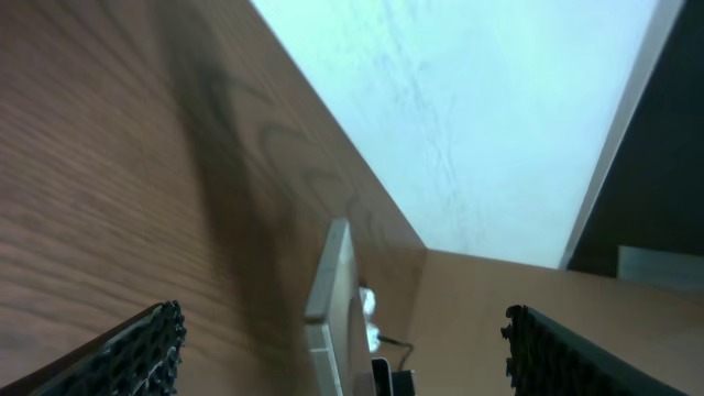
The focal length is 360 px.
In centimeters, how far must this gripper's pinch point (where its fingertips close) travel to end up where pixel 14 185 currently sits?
24.7

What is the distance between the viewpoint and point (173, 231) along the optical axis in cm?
32.1

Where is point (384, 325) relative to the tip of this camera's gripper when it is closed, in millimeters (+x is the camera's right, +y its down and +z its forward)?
(71, 267, 755)

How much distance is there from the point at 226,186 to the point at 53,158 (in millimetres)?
152

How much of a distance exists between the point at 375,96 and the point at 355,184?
20.3 centimetres

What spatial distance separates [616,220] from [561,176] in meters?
0.214

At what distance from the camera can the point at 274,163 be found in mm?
434

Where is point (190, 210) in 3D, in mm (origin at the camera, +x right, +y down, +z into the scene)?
(-154, 11, 335)

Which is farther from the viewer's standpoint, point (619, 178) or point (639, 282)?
point (639, 282)

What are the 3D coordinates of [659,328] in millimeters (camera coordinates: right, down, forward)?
(684, 291, 795)

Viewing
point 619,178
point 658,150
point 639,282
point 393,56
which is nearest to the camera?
point 393,56

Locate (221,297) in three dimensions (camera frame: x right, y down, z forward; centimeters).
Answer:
(-14.3, 10.6, 38.2)

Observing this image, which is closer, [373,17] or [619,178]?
[373,17]

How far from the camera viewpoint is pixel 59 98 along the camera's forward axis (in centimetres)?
23.5

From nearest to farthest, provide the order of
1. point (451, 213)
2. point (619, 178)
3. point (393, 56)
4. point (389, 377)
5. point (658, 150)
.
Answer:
point (389, 377)
point (393, 56)
point (658, 150)
point (619, 178)
point (451, 213)

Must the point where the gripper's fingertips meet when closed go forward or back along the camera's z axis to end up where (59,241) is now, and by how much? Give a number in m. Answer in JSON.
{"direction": "forward", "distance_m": 0.148}

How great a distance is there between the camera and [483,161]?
1.812 feet

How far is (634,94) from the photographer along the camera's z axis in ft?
1.170

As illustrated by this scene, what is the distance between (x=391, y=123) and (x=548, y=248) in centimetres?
53.8

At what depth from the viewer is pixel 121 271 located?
0.929 ft

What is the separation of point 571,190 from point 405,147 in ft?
0.886

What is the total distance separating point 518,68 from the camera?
361mm

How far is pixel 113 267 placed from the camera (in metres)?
0.278

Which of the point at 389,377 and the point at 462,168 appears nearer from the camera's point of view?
the point at 389,377

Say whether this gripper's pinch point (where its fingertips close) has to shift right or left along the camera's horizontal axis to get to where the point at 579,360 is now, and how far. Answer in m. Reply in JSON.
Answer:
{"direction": "right", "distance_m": 0.043}

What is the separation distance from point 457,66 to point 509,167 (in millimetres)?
231

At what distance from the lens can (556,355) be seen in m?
0.074
